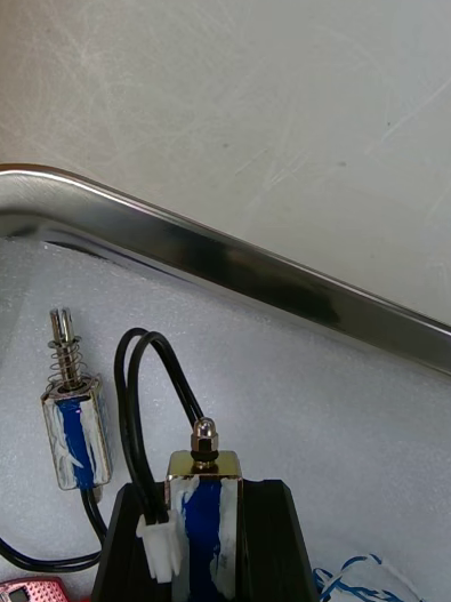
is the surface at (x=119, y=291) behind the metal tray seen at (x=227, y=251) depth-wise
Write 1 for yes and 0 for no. 1
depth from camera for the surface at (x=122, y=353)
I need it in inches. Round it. ~5 inches
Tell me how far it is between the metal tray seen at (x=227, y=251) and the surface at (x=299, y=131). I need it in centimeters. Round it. ~5 centimeters
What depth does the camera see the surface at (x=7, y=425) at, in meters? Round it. ~0.14 meters
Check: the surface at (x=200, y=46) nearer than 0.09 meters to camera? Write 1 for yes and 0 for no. 0
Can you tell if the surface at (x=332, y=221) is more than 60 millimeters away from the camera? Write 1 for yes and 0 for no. 1
